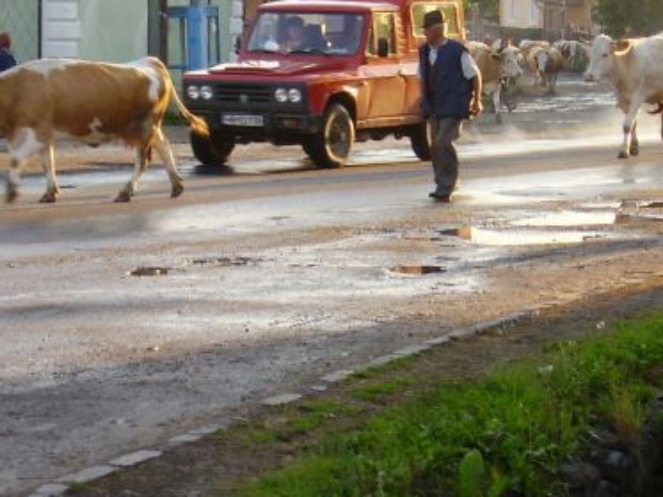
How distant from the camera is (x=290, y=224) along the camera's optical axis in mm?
19701

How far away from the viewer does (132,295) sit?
14497mm

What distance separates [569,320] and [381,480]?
197 inches

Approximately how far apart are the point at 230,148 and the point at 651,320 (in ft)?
51.2

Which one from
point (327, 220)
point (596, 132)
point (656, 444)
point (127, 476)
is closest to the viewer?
point (127, 476)

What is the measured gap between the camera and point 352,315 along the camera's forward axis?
13.7 metres

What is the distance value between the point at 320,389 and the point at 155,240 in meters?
7.53

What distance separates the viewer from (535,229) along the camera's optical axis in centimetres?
1947

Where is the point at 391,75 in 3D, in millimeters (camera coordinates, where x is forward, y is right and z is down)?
(28437, 792, -2270)

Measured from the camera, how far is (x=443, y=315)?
1366 centimetres

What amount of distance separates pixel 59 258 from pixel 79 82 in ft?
18.1

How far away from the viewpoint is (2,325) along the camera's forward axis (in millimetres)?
13060

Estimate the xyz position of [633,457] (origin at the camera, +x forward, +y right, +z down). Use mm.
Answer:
(10544, 1463, 1011)

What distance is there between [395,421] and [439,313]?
4.02 m

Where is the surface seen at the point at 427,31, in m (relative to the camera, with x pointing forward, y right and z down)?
(22.52, 1.00, -2.26)

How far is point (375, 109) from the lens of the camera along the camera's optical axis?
2829cm

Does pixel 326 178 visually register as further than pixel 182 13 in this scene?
No

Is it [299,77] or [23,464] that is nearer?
[23,464]

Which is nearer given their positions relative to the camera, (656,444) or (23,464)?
(23,464)

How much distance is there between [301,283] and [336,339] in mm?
2701

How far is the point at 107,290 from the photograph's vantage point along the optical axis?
14.8 metres

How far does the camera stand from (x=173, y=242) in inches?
710

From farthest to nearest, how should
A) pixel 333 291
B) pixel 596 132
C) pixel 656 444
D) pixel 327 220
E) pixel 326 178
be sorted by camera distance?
pixel 596 132
pixel 326 178
pixel 327 220
pixel 333 291
pixel 656 444
